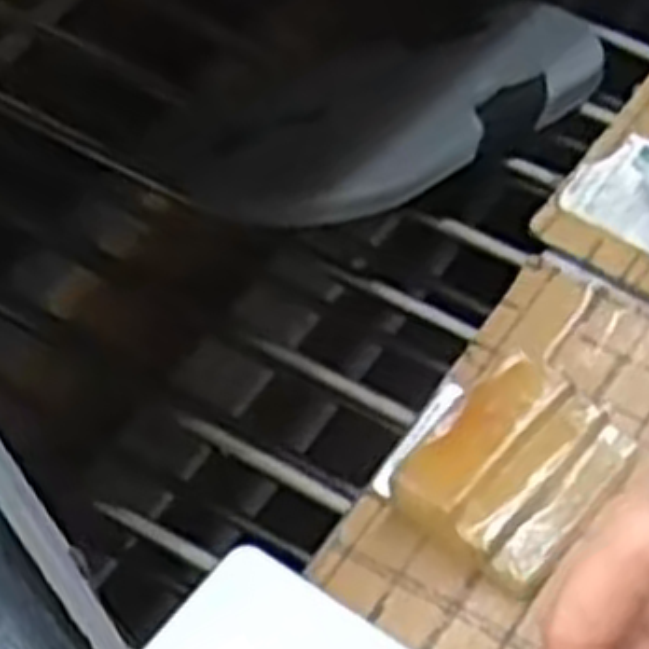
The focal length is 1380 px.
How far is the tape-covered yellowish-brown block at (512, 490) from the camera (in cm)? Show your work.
Endpoints: (571, 384), (446, 546)
Actual span ≈ 9.8 cm
Span in the image = sqrt((571 - 446)^2 + (546 - 384)^2) = 205 px
Depth = focal length * actual span / span in the image = 1380 * 9.8 / 205 = 66.0 cm
